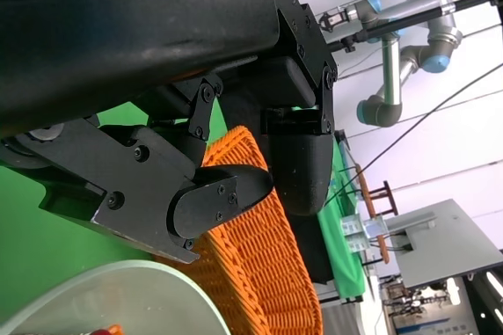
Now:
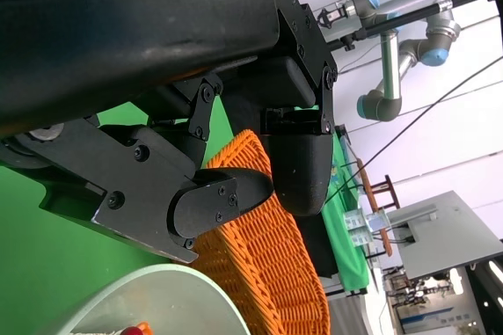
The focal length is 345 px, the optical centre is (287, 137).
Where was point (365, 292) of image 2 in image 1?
[361, 300]
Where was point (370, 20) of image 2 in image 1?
[372, 24]
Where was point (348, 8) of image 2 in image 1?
[350, 12]
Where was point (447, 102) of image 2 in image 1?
[447, 110]
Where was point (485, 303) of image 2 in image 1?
[482, 315]
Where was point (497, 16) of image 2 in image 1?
[499, 24]
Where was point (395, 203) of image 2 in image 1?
[393, 210]
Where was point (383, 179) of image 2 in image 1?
[382, 185]
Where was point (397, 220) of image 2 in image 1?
[395, 227]
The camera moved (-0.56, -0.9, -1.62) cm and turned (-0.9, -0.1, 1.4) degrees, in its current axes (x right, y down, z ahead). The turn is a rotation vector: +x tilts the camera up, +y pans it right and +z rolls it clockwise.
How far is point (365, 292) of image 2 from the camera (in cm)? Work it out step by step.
Match in image 1: (361, 300)
Lens distortion: small
Corrected for the turn = (361, 300) rotated by (0.9, 0.1, -1.4) degrees = (365, 292)
Parallax in x = 365 - 365 = 0 px, too small to triangulate
Estimated depth ≈ 100.0 cm
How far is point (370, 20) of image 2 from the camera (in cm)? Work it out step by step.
Match in image 1: (372, 24)
Lens distortion: small
Corrected for the turn = (372, 24) rotated by (0.9, 0.1, -1.4) degrees = (370, 16)
Parallax in y = 16 - 20 = -4 px, too small to triangulate
Estimated depth ≈ 142.8 cm
